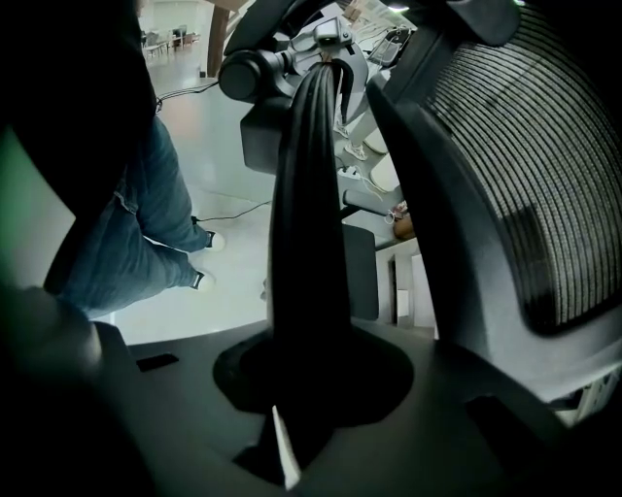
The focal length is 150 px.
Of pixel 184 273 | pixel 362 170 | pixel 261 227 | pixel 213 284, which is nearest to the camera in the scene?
pixel 184 273

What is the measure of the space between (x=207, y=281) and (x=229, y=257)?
0.219m

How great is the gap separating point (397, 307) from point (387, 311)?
26.0 cm

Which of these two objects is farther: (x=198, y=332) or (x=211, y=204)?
(x=211, y=204)

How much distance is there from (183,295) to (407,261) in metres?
1.664

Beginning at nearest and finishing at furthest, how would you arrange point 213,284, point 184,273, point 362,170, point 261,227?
point 184,273
point 213,284
point 261,227
point 362,170

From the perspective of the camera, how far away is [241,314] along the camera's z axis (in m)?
0.855

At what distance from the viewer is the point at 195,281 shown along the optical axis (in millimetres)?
775

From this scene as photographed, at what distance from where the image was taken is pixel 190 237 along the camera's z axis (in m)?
0.647

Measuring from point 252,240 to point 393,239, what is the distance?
1140 millimetres

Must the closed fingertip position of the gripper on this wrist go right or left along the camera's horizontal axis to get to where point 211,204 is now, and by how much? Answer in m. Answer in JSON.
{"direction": "left", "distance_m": 0.778}

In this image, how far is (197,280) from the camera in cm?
78.2

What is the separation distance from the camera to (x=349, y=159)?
1.486 meters

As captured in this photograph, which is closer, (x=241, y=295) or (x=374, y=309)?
(x=374, y=309)

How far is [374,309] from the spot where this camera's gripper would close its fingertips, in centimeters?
75.1

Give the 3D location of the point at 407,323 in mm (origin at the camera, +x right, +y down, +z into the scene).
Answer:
(702, 581, 909)

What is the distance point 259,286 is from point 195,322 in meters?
0.495

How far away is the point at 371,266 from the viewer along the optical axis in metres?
0.797

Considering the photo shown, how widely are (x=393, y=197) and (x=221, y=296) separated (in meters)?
1.756

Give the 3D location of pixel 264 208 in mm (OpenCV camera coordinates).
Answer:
(-383, -299, 1109)

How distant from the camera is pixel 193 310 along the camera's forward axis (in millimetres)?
755

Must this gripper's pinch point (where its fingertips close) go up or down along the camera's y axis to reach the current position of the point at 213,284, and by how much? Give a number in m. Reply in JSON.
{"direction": "down", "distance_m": 0.203}

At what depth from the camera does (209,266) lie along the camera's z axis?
0.867 metres

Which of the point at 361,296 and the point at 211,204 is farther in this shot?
the point at 211,204

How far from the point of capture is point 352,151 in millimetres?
1531

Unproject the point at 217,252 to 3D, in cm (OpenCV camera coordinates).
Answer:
(-66.3, 4.8, 90.8)

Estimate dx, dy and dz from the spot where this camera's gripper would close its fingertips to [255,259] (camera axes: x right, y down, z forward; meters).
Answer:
(-0.400, 0.043, 0.877)
